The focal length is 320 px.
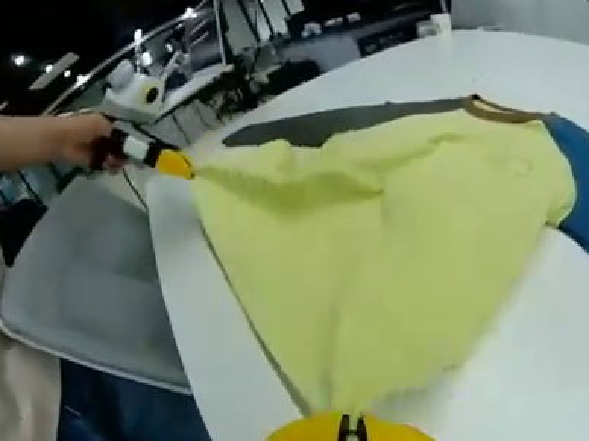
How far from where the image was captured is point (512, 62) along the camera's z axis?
20.11 inches

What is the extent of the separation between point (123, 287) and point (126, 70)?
27.8 centimetres

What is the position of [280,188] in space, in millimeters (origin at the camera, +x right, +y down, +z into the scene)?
(-15, -32, 321)

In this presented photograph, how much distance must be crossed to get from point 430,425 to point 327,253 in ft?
0.509

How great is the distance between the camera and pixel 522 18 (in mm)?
1621

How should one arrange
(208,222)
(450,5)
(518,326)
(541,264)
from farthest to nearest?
1. (450,5)
2. (208,222)
3. (541,264)
4. (518,326)

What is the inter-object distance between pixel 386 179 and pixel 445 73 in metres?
0.407

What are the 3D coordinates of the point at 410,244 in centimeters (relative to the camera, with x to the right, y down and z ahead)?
(8.1, 1.6, 21.5)

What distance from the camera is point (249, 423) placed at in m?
0.178

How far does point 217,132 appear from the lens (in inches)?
31.08

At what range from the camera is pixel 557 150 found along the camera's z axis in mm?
245

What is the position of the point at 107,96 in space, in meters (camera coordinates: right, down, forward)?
(-0.256, -0.174, 0.358)

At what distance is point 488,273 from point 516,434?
104 mm

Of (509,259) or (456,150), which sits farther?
(456,150)

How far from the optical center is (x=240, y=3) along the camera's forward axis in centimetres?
516.4

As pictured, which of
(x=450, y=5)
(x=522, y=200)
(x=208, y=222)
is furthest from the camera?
(x=450, y=5)

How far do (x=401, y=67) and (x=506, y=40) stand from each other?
0.410m

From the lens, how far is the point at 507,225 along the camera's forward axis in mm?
201

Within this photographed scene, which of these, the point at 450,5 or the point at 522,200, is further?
the point at 450,5

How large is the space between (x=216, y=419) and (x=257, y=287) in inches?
4.51

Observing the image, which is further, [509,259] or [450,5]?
[450,5]

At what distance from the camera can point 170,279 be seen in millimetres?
352

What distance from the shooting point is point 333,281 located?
0.753 feet
